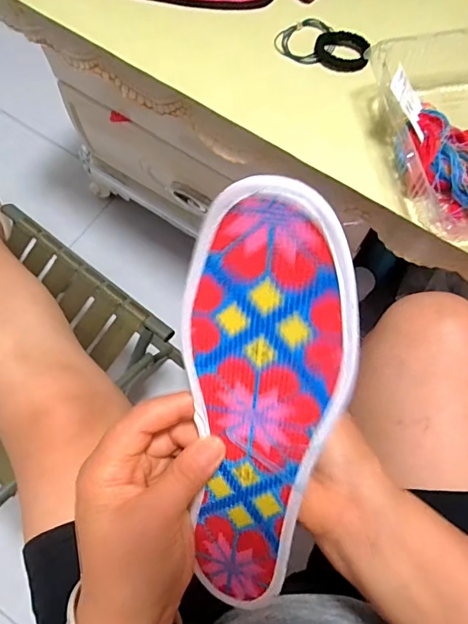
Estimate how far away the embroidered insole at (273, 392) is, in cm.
22.3
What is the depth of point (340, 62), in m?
0.477
